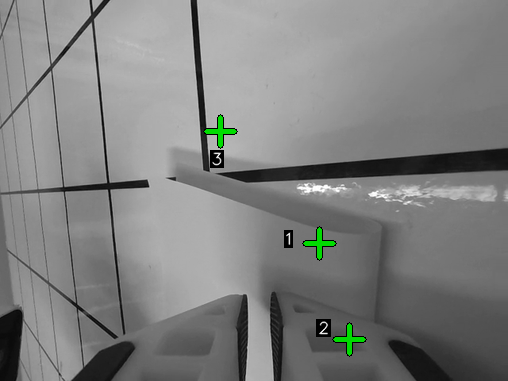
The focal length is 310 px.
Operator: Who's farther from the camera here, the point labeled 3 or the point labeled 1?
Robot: The point labeled 3.
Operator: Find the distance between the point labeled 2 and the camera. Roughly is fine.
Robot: ~7cm.
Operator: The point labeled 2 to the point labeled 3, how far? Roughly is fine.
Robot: ~8cm.
